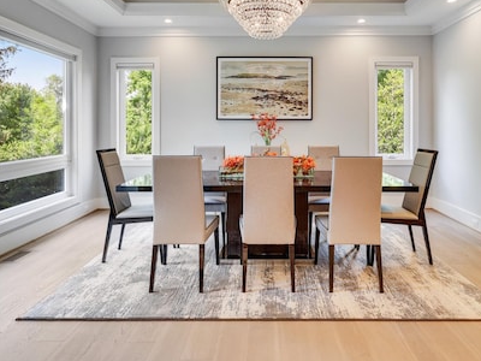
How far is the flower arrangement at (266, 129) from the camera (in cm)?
330.9
